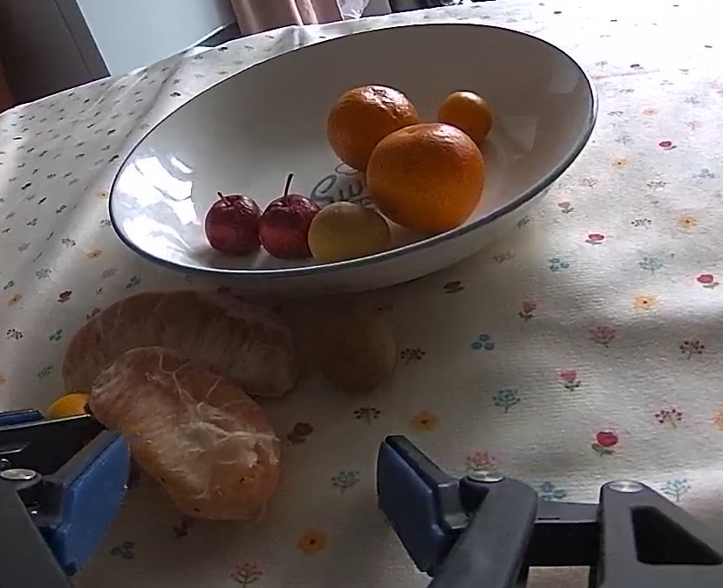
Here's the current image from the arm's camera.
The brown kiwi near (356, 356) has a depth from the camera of 18.9 centimeters.
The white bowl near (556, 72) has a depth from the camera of 25.7 centimeters.
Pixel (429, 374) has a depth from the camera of 19.5 centimeters.
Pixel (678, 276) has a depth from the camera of 19.9 centimeters.
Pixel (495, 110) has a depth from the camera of 28.2 centimeters.
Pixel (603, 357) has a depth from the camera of 18.4 centimeters.
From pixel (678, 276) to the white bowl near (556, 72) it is 10.6 centimeters.
